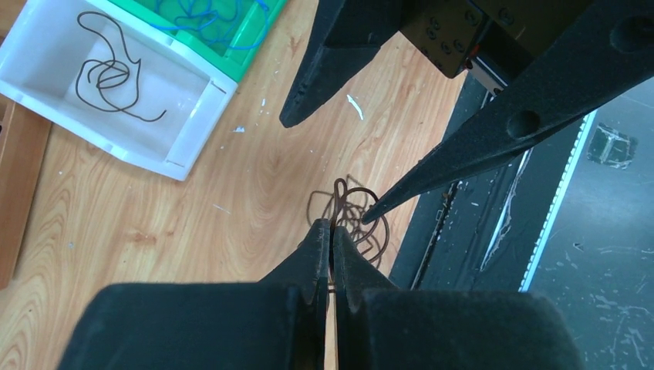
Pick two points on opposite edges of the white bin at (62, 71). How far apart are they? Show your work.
True span ~ 11.9 cm
Opposite edges: (80, 136), (143, 22)
Span in pixels = sqrt((143 - 80)**2 + (136 - 22)**2) = 130 px
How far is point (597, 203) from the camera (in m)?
0.407
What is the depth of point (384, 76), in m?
0.393
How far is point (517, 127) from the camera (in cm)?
10.1
